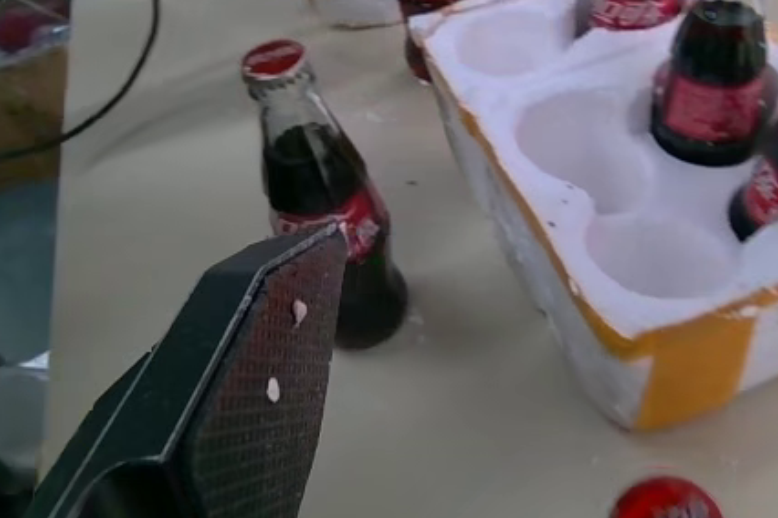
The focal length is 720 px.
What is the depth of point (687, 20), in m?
0.349
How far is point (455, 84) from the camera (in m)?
0.402
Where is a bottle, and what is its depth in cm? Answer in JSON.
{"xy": [316, 183], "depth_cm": 32.0}
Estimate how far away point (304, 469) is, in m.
0.081
